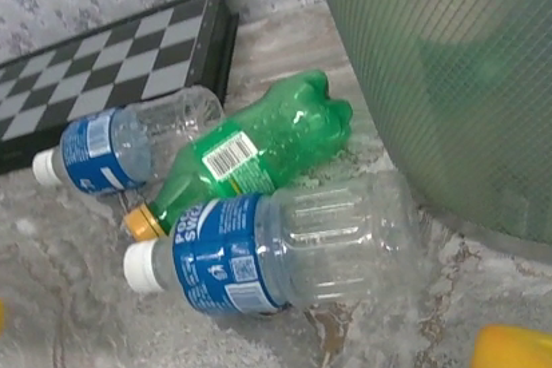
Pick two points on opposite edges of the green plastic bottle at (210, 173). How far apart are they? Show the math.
Actual size ≈ 15.6 cm
Edges: (126, 222), (338, 100)
Size in the image = √((338 − 126)² + (222 − 100)²) = 245 px
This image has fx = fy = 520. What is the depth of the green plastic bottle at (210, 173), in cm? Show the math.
Distance from the camera = focal length × actual size ÷ size in the image = 520 × 15.6 ÷ 245 = 33.1 cm
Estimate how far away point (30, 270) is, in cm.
41.0
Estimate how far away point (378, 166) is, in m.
0.34
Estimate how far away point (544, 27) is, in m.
0.16
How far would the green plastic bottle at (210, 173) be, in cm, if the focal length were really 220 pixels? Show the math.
Distance from the camera = focal length × actual size ÷ size in the image = 220 × 15.6 ÷ 245 = 14.0 cm
